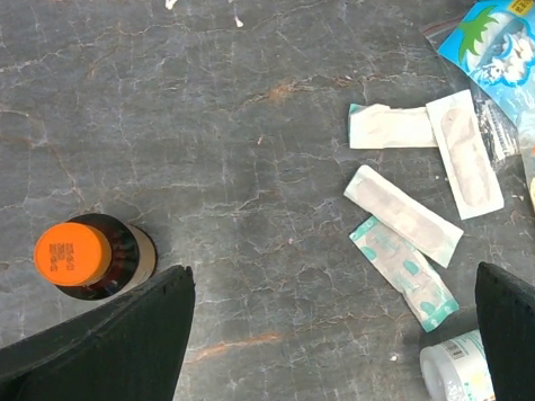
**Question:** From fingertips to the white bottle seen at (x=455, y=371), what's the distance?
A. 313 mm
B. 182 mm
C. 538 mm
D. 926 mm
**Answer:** B

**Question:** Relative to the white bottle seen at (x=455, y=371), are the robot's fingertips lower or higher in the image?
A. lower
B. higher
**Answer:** B

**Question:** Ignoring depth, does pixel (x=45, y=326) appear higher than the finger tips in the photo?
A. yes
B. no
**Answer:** B

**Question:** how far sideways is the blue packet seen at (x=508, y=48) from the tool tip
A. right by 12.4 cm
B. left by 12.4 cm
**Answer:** A

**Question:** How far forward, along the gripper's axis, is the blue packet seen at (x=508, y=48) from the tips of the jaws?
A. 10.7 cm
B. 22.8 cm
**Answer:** B

